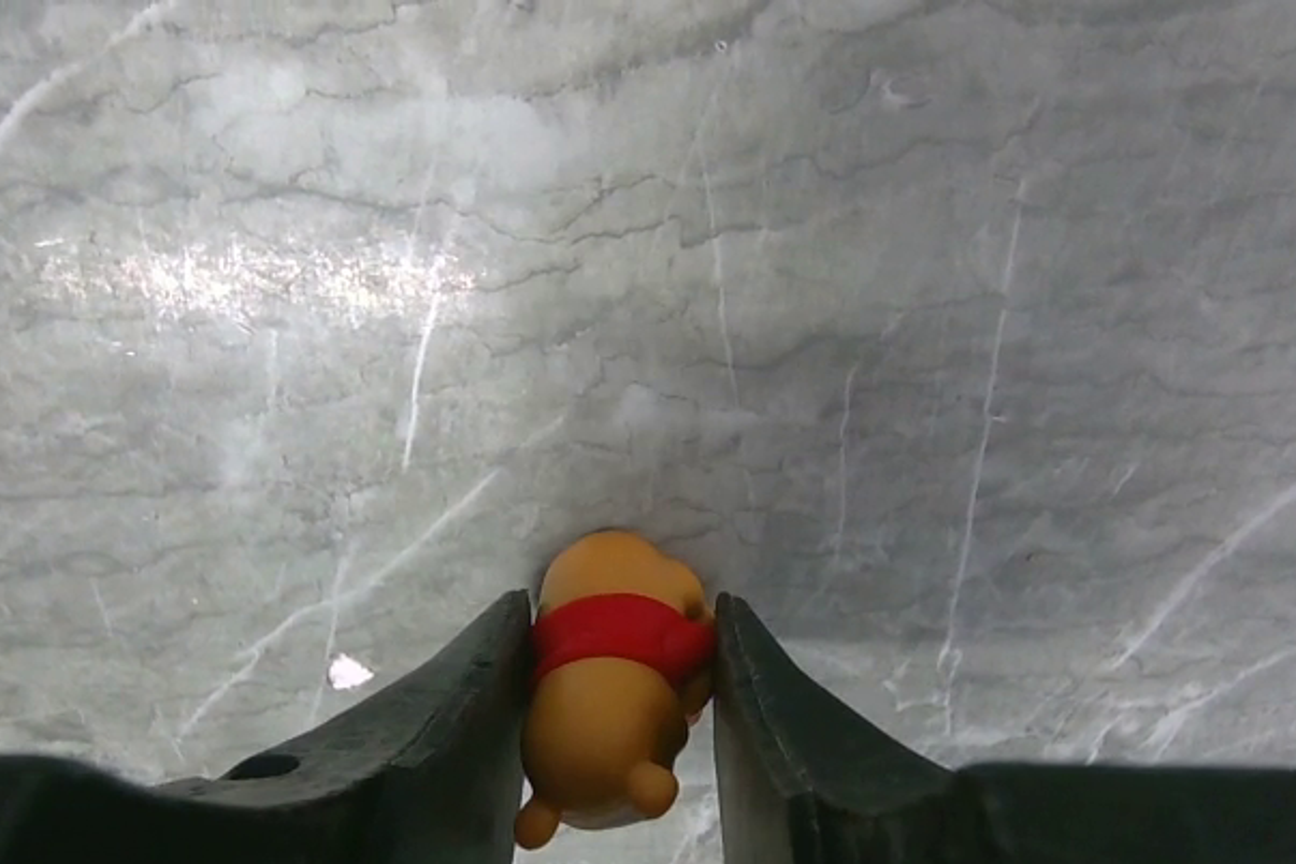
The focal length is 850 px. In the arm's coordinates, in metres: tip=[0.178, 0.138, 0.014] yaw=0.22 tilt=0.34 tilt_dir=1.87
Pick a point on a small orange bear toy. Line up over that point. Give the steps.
Small orange bear toy: pixel (624, 635)
Where the gripper would land: (622, 615)
Error right in the image: about 0.003 m
Error up in the image: about 0.012 m (measured parallel to the ground, though from here the point appears below the landing spot)
Image right, in the arm's axes = (cos(yaw), sin(yaw)) = (cos(0.22), sin(0.22)) = (0.976, 0.218)
Image up, in the arm's axes = (-sin(yaw), cos(yaw)) = (-0.218, 0.976)
Move = error right * image right + error up * image up = 0.003 * (0.976, 0.218) + 0.012 * (-0.218, 0.976) = (0.000, 0.012) m
Goal = tip + move = (0.178, 0.138) + (0.000, 0.012) = (0.178, 0.150) m
Length of the move = sqrt(0.000^2 + 0.012^2) = 0.012 m
Lined up to begin with (within 0.02 m)? 0.012 < 0.02, so yes
